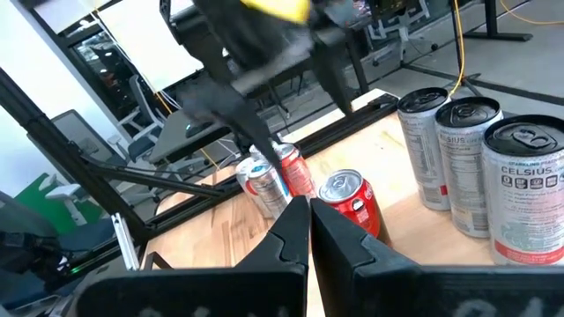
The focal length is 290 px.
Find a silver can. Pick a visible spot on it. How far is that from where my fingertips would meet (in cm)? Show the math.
Where the fingertips would meet: pixel (315, 207), depth: about 10.9 cm
Silver can: pixel (265, 180), depth: about 49.5 cm
Ahead = object depth - fingertip depth = 49.5 - 10.9 = 38.6 cm
Right of the fingertips: about -4.8 cm
Down from the fingertips: about 1.9 cm
Straight-line distance = sqrt(ahead^2 + right^2 + down^2) = sqrt(38.6^2 + (-4.8)^2 + 1.9^2) = 38.9 cm
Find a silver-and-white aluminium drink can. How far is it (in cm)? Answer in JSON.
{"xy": [419, 105], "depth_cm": 31.9}
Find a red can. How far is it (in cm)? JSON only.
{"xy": [345, 190], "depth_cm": 30.3}
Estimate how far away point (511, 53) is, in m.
2.416
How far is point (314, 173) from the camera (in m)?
0.664
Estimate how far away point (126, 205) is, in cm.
68.7
